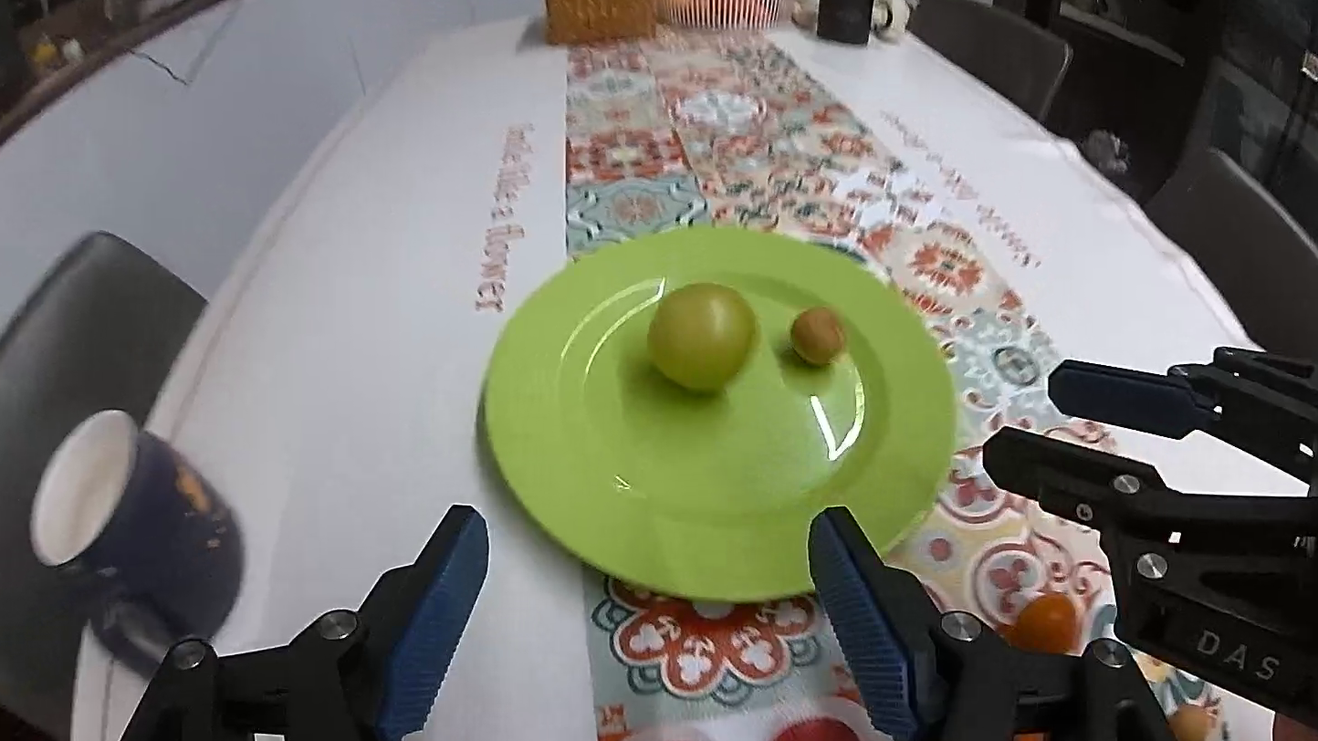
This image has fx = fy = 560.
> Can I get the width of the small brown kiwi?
approximately 0.027 metres
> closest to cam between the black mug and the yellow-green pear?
the yellow-green pear
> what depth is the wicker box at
approximately 0.663 metres
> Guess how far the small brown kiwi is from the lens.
approximately 0.257 metres
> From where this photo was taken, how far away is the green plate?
approximately 0.230 metres
